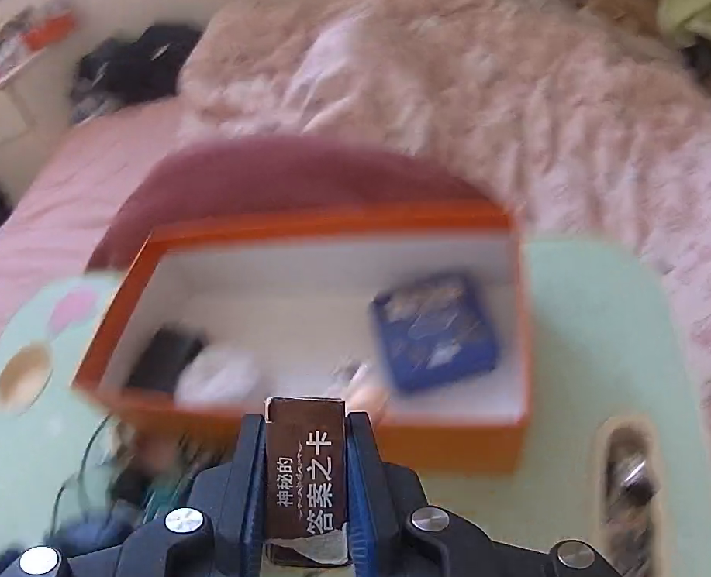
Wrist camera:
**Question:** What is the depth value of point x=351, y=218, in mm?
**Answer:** Roughly 278 mm from the viewpoint.

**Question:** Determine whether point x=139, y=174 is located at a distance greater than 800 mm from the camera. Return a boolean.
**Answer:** true

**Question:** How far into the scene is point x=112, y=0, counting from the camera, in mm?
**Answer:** About 1200 mm.

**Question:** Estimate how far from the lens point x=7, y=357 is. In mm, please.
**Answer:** Estimated at 368 mm.

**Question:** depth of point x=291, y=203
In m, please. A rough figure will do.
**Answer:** Maybe 0.38 m.

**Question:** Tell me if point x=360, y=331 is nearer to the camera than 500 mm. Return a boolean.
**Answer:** true

